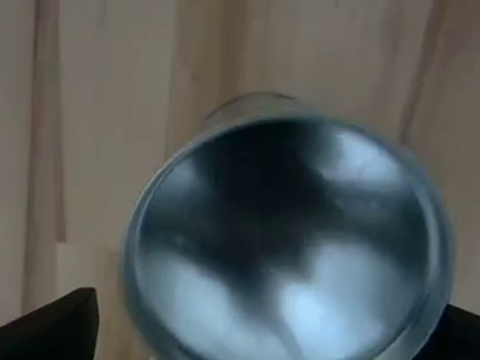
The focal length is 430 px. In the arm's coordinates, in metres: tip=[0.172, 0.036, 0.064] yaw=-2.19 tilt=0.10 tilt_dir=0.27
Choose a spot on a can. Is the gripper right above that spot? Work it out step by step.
Can: pixel (286, 256)
Where the gripper would land: (259, 314)
Gap right in the image: about 0.004 m
Gap up in the image: about 0.022 m
Image right, in the arm's axes = (cos(yaw), sin(yaw)) = (cos(-2.19), sin(-2.19)) = (-0.580, -0.814)
Image up, in the arm's axes = (-sin(yaw), cos(yaw)) = (0.814, -0.580)
Move = gap right * image right + gap up * image up = 0.004 * (-0.580, -0.814) + 0.022 * (0.814, -0.580) = (0.016, -0.016) m
New position = tip + move = (0.172, 0.036) + (0.016, -0.016) = (0.188, 0.020) m
Length of the move = sqrt(0.016^2 + (-0.016)^2) = 0.023 m
Lined up (within 0.02 m)? 0.023 >= 0.02, so no
